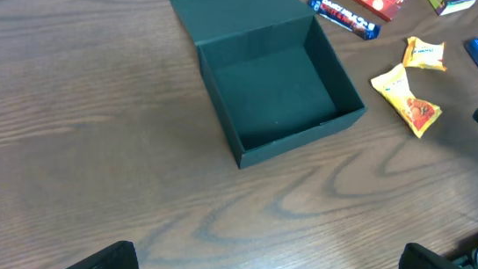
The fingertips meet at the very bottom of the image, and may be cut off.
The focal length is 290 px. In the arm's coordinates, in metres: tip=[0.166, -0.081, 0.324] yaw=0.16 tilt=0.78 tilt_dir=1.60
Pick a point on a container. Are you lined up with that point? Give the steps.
Container: at (281, 85)
Spot straight below the gripper: (234, 250)
Offset right in the image ≈ 0.070 m
Offset up in the image ≈ 0.273 m
Image right, in the arm's axes = (cos(yaw), sin(yaw)) = (cos(0.16), sin(0.16)) = (0.987, 0.159)
Image up, in the arm's axes = (-sin(yaw), cos(yaw)) = (-0.159, 0.987)
Move = offset right × image right + offset up × image up = 0.070 × (0.987, 0.159) + 0.273 × (-0.159, 0.987) = (0.026, 0.281) m
Target = tip + move = (0.166, -0.081) + (0.026, 0.281) = (0.192, 0.200) m
Length of the move = √(0.026² + 0.281²) = 0.282 m
Lined up (within 0.02 m)? 0.282 ≥ 0.02, so no
